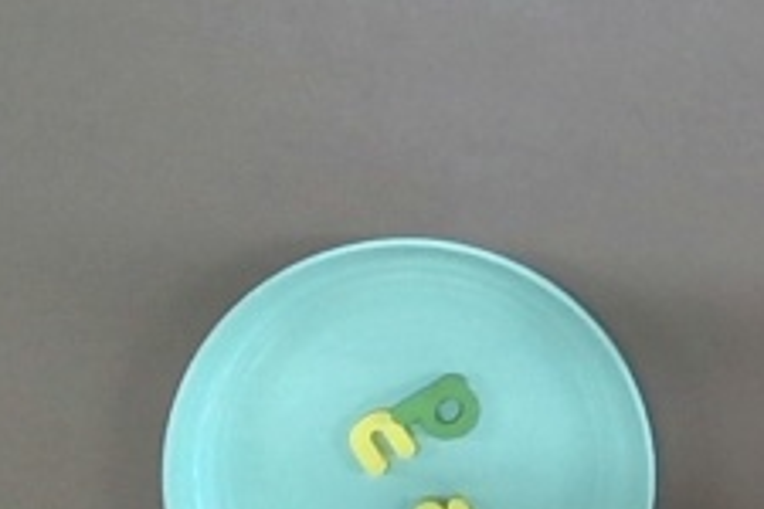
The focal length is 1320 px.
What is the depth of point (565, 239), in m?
0.548
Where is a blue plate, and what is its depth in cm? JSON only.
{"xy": [395, 398], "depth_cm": 55.1}
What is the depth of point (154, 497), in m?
0.557
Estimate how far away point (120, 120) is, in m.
0.537
